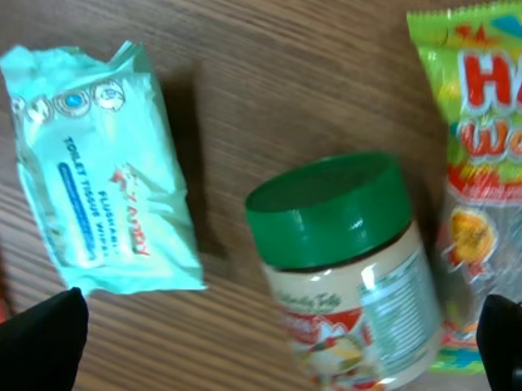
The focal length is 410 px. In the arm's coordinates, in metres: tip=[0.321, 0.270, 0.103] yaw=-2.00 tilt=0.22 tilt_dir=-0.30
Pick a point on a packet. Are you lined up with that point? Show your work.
Packet: pixel (101, 176)
Going straight down, the gripper lands at: (287, 231)
Offset right in the image ≈ -0.087 m
Offset up in the image ≈ 0.010 m
Image right, in the arm's axes = (cos(yaw), sin(yaw)) = (cos(-2.00), sin(-2.00)) = (-0.416, -0.909)
Image up, in the arm's axes = (-sin(yaw), cos(yaw)) = (0.909, -0.416)
Move = offset right × image right + offset up × image up = -0.087 × (-0.416, -0.909) + 0.010 × (0.909, -0.416) = (0.045, 0.075) m
New position = tip + move = (0.321, 0.270) + (0.045, 0.075) = (0.366, 0.345) m
Length of the move = √(0.045² + 0.075²) = 0.087 m
Lined up (within 0.02 m)? 0.087 ≥ 0.02, so no
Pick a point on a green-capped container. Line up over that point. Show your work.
Green-capped container: pixel (329, 211)
Going straight down, the gripper lands at: (287, 231)
Offset right in the image ≈ 0.015 m
Offset up in the image ≈ 0.009 m
Image right, in the arm's axes = (cos(yaw), sin(yaw)) = (cos(-2.00), sin(-2.00)) = (-0.416, -0.909)
Image up, in the arm's axes = (-sin(yaw), cos(yaw)) = (0.909, -0.416)
Move = offset right × image right + offset up × image up = 0.015 × (-0.416, -0.909) + 0.009 × (0.909, -0.416) = (0.002, -0.017) m
New position = tip + move = (0.321, 0.270) + (0.002, -0.017) = (0.323, 0.253) m
Length of the move = √(0.002² + (-0.017)²) = 0.017 m
Lined up before the move (within 0.02 m)? 0.017 < 0.02, so yes
